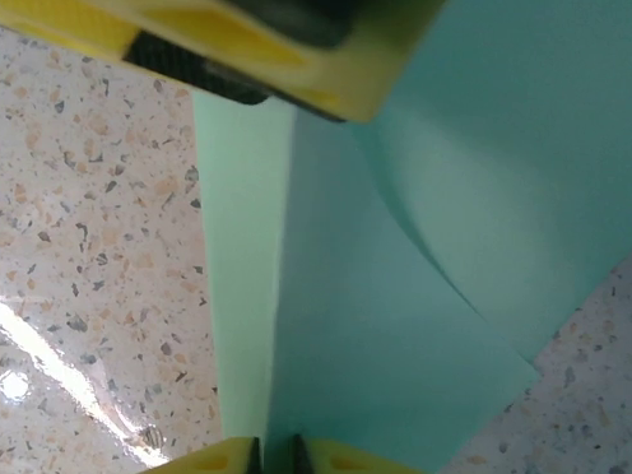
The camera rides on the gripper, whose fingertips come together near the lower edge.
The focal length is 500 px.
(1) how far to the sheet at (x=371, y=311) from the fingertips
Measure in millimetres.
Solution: about 36 mm
